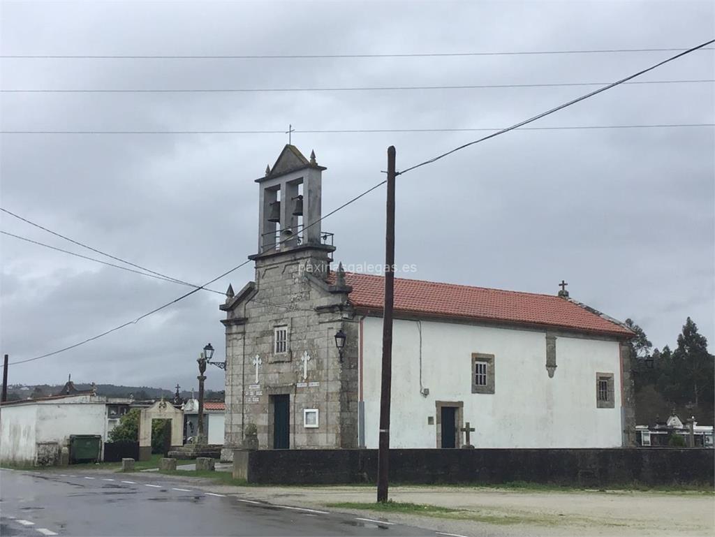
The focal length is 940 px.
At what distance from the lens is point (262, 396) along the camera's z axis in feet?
109

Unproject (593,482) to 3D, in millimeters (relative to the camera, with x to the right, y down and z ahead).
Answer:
(7296, 6615, 29031)

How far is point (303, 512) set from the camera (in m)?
17.1

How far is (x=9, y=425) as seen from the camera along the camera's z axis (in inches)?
1689

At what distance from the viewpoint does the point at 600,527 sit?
16.2m

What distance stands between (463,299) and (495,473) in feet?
29.8

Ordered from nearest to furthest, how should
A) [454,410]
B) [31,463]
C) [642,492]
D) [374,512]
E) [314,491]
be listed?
[374,512] → [314,491] → [642,492] → [454,410] → [31,463]

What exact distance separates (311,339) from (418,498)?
1065 centimetres

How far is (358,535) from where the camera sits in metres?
13.7

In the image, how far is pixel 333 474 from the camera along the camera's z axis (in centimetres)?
2525

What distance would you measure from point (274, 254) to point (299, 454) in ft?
32.3

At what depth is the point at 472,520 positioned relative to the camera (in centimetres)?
1683

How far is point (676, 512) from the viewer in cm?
2008

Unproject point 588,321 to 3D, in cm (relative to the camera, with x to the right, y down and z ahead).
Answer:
(948, 217, 3841)

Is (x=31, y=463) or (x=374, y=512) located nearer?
(x=374, y=512)

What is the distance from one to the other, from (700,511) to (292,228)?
55.4ft

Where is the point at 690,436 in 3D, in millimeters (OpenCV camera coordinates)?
(13400, 6735, 37688)

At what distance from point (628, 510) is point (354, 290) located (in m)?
13.7

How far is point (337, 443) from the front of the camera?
29391mm

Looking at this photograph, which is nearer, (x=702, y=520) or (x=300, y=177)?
(x=702, y=520)

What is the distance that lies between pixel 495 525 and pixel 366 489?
8638 millimetres

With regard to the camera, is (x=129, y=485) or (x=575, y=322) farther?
(x=575, y=322)

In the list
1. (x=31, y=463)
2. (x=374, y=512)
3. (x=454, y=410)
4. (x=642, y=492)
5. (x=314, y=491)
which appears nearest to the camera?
(x=374, y=512)
